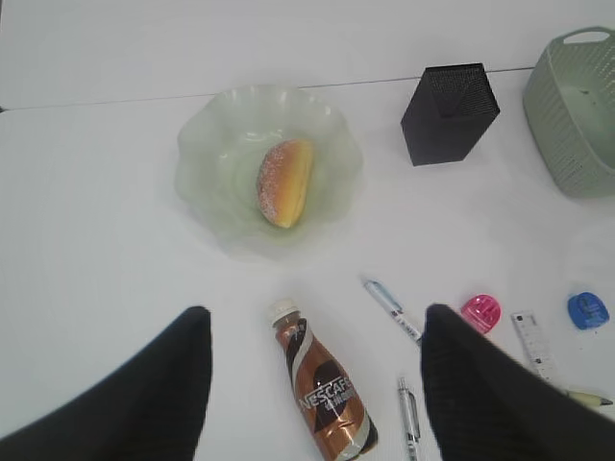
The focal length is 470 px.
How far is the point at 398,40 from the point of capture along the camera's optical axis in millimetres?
716

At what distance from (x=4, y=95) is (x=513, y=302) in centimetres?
69.5

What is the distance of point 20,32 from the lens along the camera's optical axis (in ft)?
2.187

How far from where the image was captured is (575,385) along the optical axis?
531 mm

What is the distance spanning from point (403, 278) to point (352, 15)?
0.417 meters

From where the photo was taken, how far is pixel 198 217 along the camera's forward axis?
0.575 meters

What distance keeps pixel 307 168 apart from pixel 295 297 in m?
0.152

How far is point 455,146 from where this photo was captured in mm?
594

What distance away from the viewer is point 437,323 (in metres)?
0.106

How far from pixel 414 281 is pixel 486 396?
0.495 metres

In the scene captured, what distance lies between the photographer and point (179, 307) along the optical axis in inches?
20.81

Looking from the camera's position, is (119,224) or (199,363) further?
(119,224)

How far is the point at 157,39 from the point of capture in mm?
679

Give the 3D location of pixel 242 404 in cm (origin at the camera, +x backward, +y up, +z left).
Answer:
(-49.2, -19.6, 6.8)

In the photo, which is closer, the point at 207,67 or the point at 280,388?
the point at 280,388

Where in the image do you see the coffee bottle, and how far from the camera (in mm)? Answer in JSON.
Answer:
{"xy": [322, 394], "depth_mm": 452}

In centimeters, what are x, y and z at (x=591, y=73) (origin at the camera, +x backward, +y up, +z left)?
(-68.9, 20.5, -40.8)
